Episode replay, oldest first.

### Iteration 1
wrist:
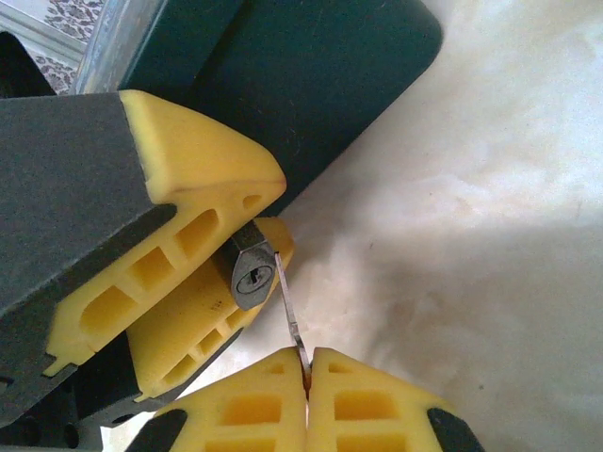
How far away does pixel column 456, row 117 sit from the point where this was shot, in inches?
4.2 in


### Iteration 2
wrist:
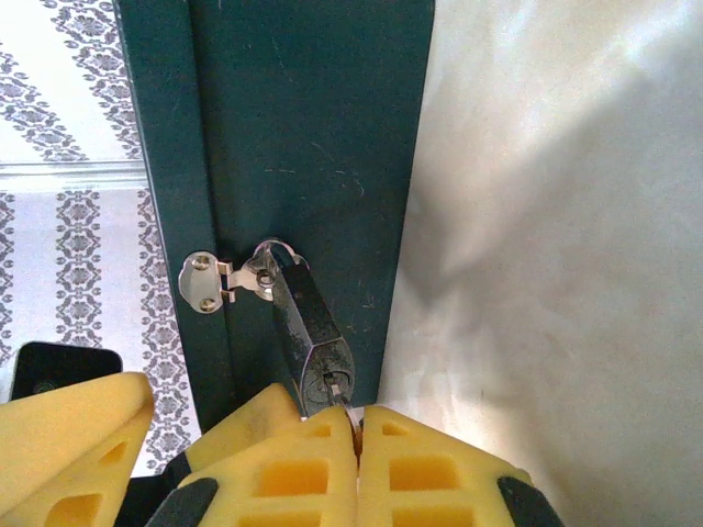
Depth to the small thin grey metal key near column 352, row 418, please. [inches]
3.3 in

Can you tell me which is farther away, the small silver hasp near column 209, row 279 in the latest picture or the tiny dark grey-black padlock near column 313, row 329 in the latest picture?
The small silver hasp


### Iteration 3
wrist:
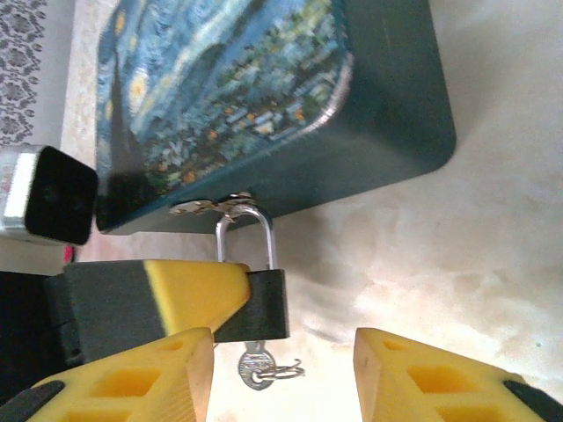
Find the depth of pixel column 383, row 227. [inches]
5.9 in

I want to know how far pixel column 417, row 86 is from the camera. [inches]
4.3 in

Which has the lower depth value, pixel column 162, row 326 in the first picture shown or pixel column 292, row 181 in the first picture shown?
Pixel column 162, row 326 in the first picture shown

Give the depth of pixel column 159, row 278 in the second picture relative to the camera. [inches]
30.7 in

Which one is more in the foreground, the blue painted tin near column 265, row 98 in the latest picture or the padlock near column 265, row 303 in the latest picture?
The blue painted tin

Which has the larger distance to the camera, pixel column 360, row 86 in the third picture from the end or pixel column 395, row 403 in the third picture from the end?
Pixel column 360, row 86 in the third picture from the end

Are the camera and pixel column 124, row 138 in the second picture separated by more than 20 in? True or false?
True

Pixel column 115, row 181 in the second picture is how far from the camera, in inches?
31.2 in

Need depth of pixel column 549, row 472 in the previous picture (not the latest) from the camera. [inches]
3.2 in

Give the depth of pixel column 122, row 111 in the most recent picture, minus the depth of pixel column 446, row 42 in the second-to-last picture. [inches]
2.8 in

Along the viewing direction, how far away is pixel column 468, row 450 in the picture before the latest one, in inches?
2.8 in

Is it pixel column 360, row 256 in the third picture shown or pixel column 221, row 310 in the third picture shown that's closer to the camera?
Pixel column 221, row 310 in the third picture shown

